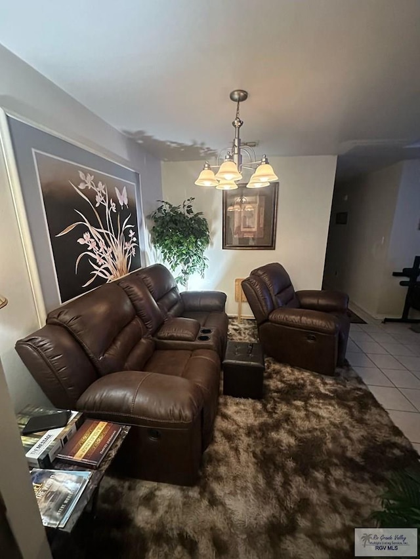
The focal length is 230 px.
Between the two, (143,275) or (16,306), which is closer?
(16,306)

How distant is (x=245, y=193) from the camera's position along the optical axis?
3271 millimetres

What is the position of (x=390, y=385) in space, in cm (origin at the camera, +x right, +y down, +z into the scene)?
(169, 100, 218)

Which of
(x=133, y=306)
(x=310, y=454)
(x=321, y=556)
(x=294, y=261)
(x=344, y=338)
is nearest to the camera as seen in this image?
(x=321, y=556)

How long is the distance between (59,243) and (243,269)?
2.50m

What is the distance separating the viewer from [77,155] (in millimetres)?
1700

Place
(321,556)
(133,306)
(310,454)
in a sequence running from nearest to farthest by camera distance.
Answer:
(321,556), (310,454), (133,306)

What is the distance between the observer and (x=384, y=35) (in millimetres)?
1079

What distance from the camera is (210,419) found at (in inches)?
60.3

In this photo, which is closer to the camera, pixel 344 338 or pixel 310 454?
pixel 310 454

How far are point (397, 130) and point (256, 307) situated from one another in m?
2.10

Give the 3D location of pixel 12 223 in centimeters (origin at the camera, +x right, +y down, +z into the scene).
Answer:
(-106, -30, 125)

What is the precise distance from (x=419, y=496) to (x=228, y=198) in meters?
3.18

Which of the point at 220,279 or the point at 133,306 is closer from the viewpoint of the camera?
the point at 133,306

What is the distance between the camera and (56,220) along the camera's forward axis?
1.54m

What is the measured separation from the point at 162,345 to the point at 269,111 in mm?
2086

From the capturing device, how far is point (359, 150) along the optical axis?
8.94 ft

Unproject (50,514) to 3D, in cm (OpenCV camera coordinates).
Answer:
(-54, 81, 80)

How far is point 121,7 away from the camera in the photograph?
0.93 metres

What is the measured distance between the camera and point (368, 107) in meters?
1.72

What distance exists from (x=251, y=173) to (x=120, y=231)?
1.97 metres

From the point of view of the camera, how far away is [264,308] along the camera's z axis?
246 centimetres

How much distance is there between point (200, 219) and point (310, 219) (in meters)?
1.53
